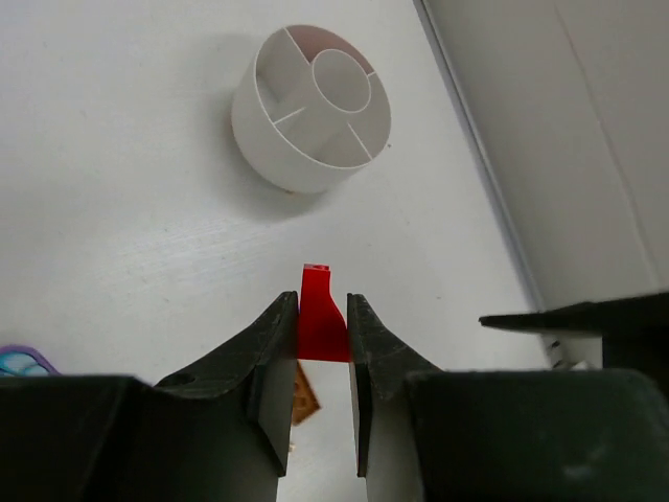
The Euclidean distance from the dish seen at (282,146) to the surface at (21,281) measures 0.23 metres.
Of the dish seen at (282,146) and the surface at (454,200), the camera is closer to the dish seen at (282,146).
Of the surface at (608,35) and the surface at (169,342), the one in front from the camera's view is the surface at (169,342).
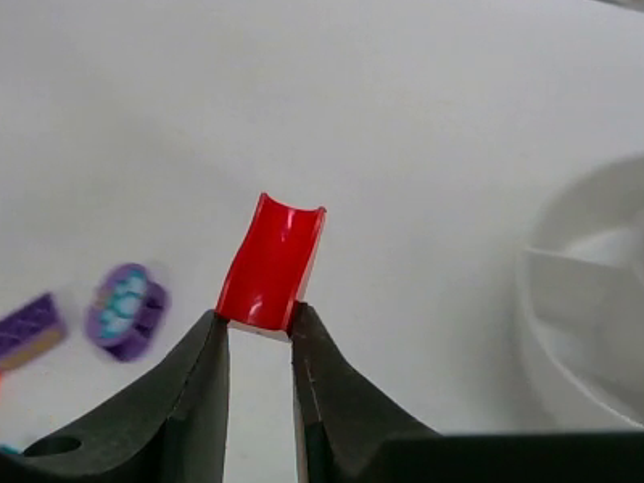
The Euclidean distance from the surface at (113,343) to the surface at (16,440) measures 0.10 metres.
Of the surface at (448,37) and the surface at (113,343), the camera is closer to the surface at (113,343).
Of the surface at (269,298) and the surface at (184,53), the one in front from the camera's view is the surface at (269,298).
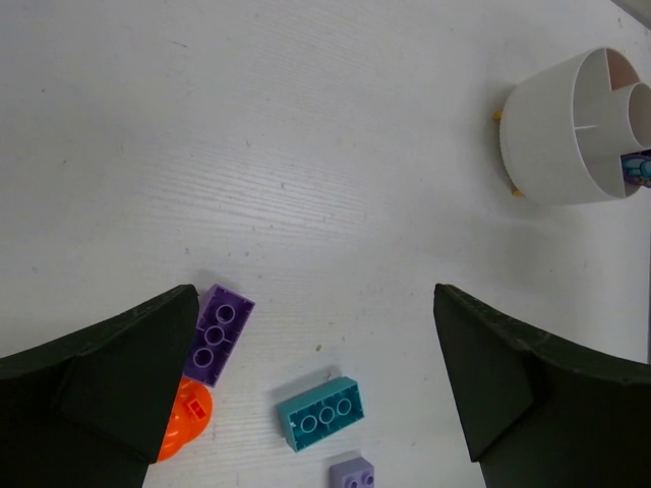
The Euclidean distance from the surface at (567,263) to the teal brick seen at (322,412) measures 0.37 metres.
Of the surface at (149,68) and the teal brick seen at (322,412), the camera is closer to the surface at (149,68).
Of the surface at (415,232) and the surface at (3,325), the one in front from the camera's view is the surface at (3,325).
